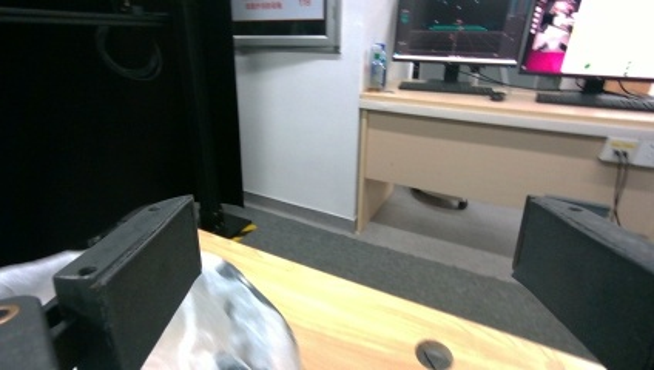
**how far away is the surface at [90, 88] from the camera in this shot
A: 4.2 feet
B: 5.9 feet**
A

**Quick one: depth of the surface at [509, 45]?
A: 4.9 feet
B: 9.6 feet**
A

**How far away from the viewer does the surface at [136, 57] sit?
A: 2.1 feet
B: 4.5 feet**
B

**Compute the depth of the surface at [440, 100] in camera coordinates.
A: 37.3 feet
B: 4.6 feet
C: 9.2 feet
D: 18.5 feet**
B

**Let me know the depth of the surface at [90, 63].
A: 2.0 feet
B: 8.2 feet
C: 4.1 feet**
C

